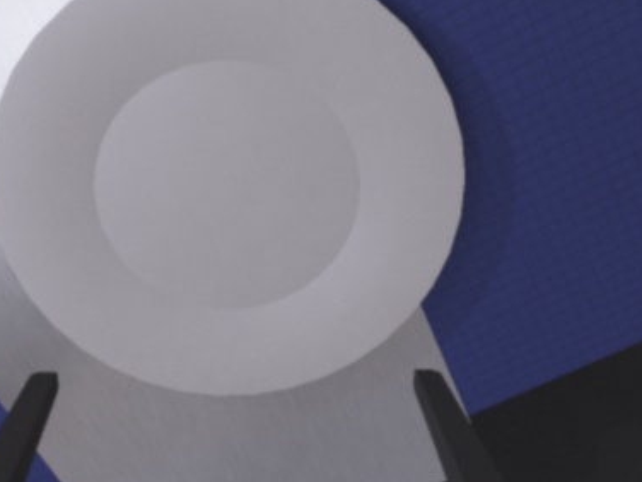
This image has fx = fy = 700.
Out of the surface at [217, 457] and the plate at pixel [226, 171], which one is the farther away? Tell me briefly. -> I think the surface at [217, 457].
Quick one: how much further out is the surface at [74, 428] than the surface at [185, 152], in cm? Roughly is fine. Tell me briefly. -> It's 8 centimetres deeper.
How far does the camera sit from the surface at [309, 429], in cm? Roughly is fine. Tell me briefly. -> Estimated at 48 centimetres.
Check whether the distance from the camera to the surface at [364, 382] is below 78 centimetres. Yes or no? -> Yes.
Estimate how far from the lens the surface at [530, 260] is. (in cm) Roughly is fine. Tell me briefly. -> About 44 centimetres from the camera.
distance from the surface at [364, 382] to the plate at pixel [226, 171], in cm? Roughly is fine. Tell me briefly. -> The distance is about 17 centimetres.
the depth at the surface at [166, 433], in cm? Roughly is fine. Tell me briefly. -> Somewhere near 47 centimetres.
